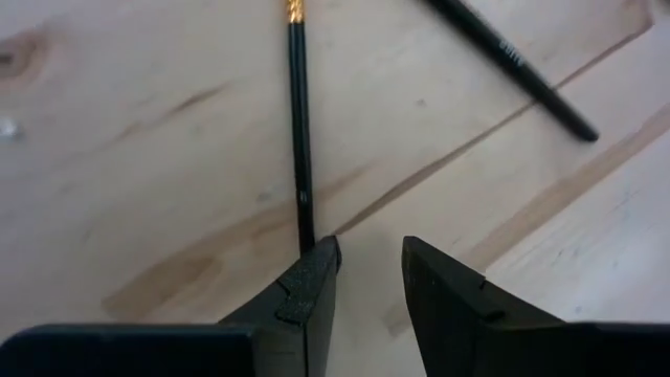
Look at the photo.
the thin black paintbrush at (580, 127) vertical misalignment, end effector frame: up: 3.8 centimeters
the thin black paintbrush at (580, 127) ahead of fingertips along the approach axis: 1.2 centimeters
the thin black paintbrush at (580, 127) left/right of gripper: right
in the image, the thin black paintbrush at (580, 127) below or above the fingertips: above
